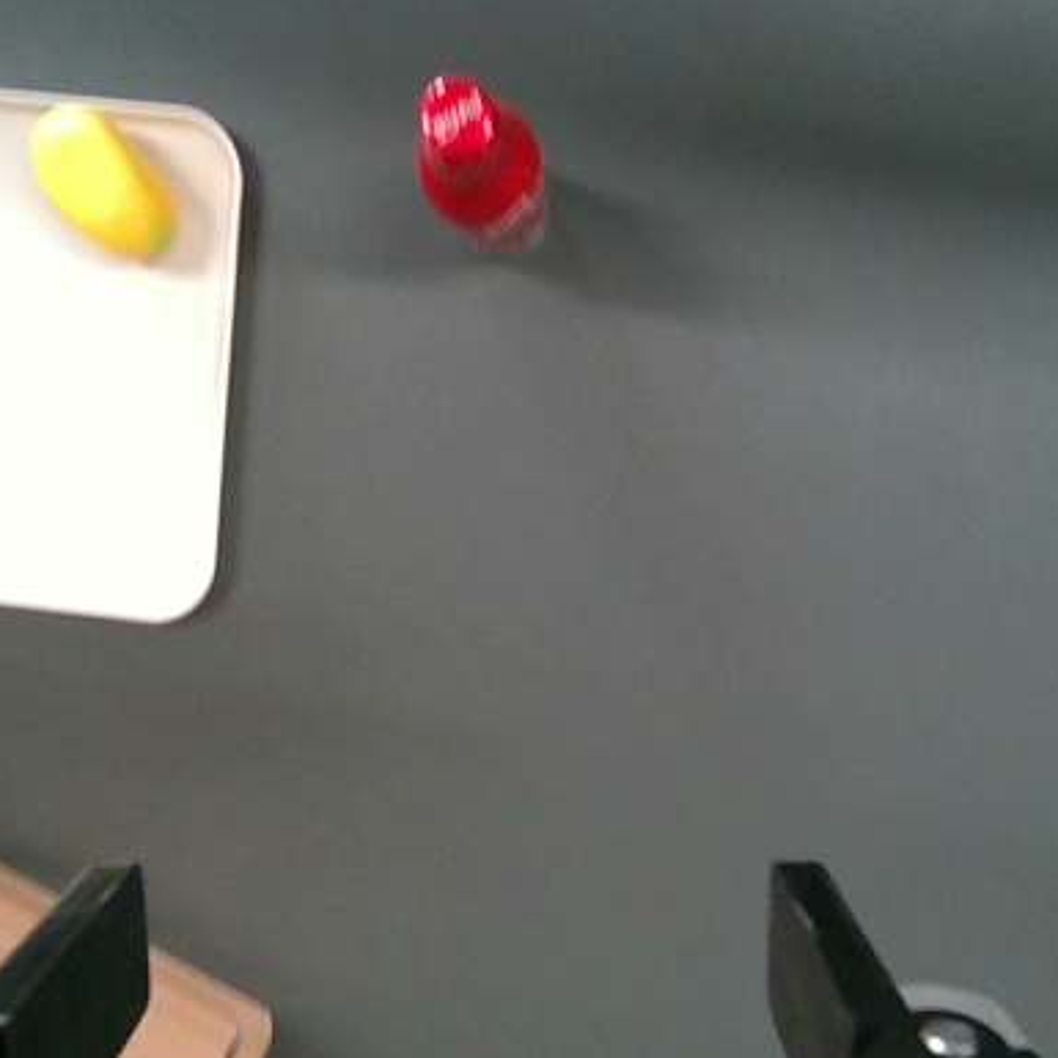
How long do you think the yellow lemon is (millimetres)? 85
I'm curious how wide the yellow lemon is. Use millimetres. 47
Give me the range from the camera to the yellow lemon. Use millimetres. 508
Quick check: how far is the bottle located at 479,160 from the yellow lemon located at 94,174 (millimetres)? 230
